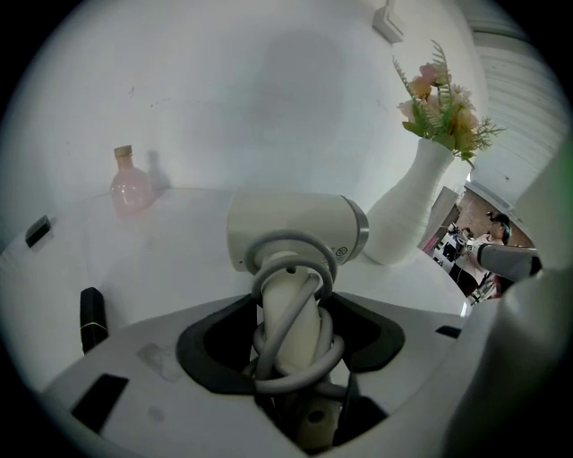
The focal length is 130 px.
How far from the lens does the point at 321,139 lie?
0.275m

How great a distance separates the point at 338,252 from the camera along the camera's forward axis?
113 millimetres

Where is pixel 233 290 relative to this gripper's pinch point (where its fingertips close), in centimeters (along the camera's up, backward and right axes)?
(-0.5, -0.6, -6.0)

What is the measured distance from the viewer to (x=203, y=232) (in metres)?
0.163

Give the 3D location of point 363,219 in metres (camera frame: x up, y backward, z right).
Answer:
(0.008, -0.111, 0.066)

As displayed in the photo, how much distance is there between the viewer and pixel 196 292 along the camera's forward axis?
103mm

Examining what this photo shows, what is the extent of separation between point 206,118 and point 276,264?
11.34 inches

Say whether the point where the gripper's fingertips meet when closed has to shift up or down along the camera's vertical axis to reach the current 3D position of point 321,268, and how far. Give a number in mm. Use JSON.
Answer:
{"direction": "up", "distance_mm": 25}

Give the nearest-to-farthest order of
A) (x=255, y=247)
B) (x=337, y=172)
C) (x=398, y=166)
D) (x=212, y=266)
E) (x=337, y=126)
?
1. (x=255, y=247)
2. (x=212, y=266)
3. (x=337, y=126)
4. (x=337, y=172)
5. (x=398, y=166)

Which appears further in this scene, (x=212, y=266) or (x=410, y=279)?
(x=410, y=279)

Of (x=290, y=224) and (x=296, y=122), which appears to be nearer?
(x=290, y=224)

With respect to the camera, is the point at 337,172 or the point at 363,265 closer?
the point at 363,265

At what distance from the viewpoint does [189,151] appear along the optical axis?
0.692 ft

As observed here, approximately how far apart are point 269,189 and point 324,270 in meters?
0.266

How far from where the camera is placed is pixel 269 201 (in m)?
0.105

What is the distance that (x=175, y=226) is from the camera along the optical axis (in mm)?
155

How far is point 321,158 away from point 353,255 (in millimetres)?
273

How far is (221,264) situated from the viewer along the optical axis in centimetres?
13.5

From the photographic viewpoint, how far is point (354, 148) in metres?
0.308

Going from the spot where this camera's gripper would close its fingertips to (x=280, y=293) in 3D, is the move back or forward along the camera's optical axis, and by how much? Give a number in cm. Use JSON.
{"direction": "back", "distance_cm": 2.7}

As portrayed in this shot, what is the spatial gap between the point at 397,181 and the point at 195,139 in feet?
2.127

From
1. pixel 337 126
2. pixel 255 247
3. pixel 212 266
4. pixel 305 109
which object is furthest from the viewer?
pixel 337 126

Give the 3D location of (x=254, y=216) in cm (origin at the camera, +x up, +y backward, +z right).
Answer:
(0.9, -10.1, -2.6)

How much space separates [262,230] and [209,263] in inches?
3.19

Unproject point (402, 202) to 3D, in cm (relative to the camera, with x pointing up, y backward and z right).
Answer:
(3.6, -15.2, 15.6)

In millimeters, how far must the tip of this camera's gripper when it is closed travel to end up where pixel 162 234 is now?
180

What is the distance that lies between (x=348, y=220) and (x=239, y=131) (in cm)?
26.0
